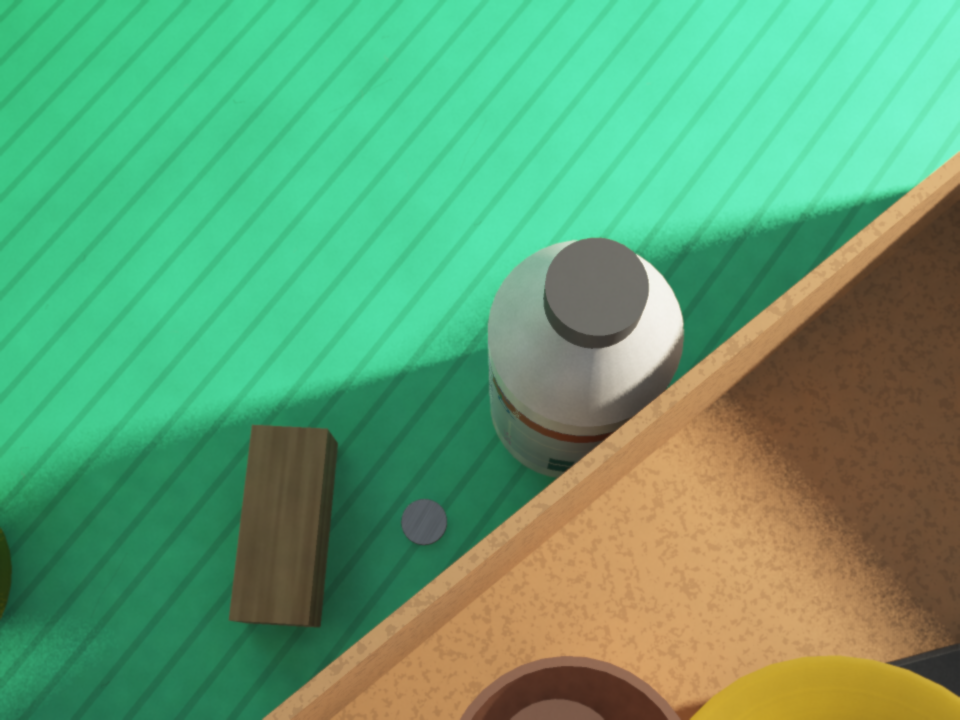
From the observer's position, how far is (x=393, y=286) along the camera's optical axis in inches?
17.89

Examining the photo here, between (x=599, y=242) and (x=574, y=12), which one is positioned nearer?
(x=599, y=242)

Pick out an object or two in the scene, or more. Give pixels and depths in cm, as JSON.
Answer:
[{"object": "block", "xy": [284, 527], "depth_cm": 39.9}]

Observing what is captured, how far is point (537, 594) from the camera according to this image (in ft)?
1.361

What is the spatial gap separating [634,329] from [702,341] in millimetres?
135

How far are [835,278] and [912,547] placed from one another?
0.136 m

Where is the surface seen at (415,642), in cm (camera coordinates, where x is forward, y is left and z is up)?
(38.1, 2.3, -10.1)

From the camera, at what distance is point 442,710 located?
403 mm

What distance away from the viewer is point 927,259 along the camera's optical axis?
0.451m

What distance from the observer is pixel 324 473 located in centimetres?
40.7

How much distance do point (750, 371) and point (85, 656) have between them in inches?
11.33

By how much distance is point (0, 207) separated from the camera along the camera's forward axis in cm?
46.8

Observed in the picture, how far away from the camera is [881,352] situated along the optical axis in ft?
1.442

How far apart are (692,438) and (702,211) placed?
0.102m

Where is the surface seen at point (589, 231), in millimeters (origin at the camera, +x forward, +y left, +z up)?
(460, -48, 56)

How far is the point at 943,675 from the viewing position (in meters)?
0.396

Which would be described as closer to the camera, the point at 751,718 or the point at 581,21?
the point at 751,718

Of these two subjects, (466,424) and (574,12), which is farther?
(574,12)
